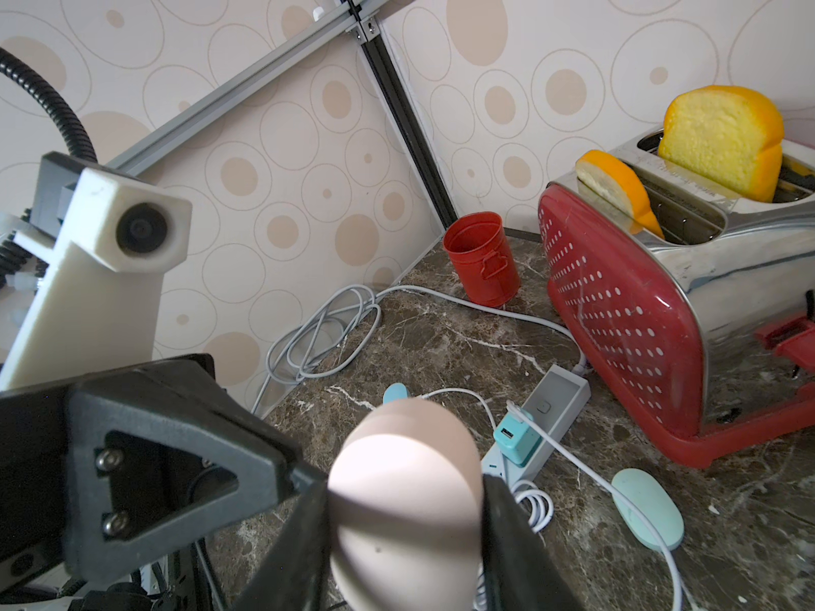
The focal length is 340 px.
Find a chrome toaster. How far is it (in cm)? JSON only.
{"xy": [731, 325], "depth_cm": 22.7}
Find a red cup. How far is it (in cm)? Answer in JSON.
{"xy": [480, 225], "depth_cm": 55.1}
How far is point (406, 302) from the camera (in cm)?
67.9
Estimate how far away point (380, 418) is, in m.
0.089
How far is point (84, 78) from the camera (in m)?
0.451
